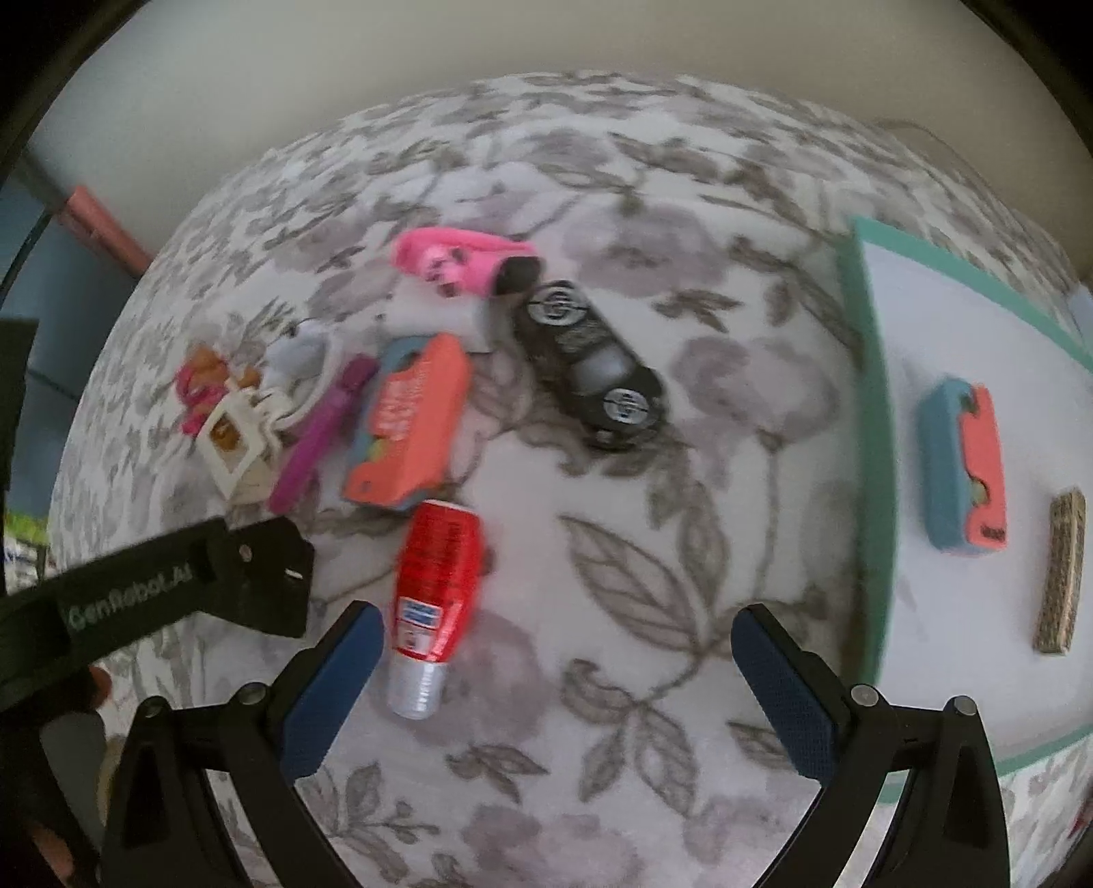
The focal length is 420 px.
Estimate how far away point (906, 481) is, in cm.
11.9
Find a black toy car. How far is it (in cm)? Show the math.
Pixel: (593, 374)
Endpoints: (554, 394), (621, 340)
Apparent size = √((621 - 554)² + (394 - 340)²) = 86 px
Real size ≈ 2.9 cm
Distance = focal length · real size / apparent size = 420 · 2.9 / 86 = 14.2 cm
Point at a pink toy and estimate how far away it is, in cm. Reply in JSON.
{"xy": [457, 260], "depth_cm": 12.9}
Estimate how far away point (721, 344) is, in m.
0.152
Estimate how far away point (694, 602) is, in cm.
12.8
